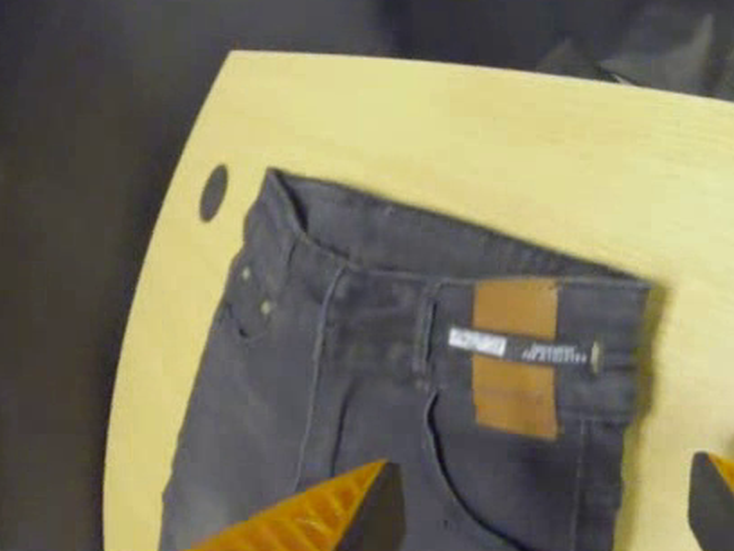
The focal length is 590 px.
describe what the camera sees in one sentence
A pair of dark grey jeans with a brown patch at the waistband lies on a light wood surface, with orange and black gripper fingertips at the bottom and right edges.
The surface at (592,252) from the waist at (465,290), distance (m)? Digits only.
0.050
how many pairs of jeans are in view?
There is one pair of jeans.
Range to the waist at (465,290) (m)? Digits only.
0.214
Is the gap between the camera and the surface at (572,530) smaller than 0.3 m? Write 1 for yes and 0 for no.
1
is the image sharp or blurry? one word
Blurry
